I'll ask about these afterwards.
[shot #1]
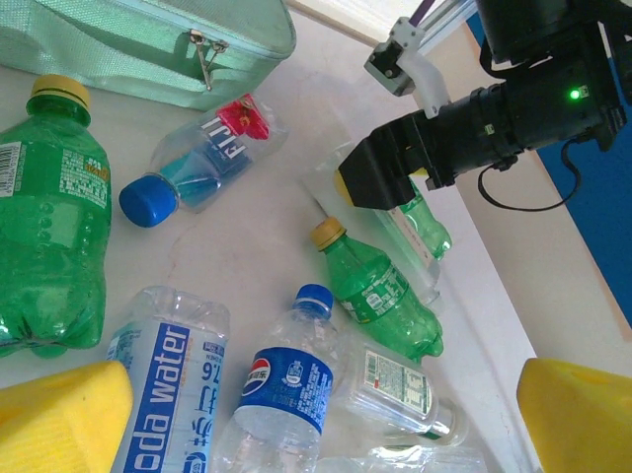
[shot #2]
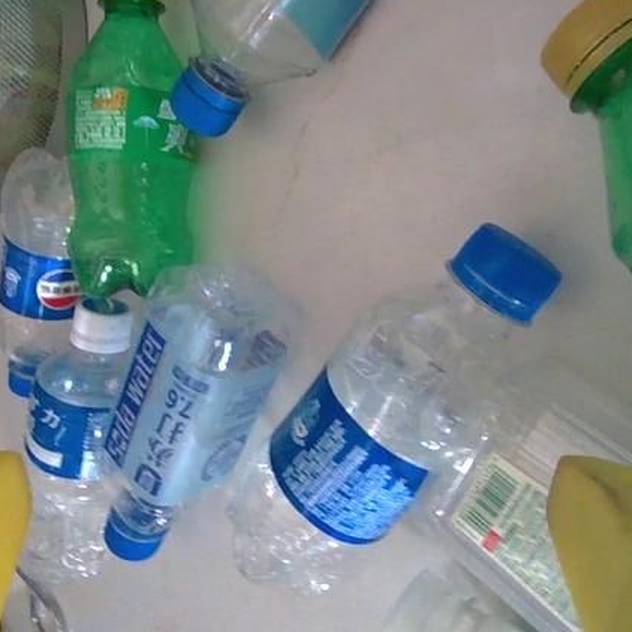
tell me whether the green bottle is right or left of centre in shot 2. left
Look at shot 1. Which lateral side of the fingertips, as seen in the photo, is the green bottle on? left
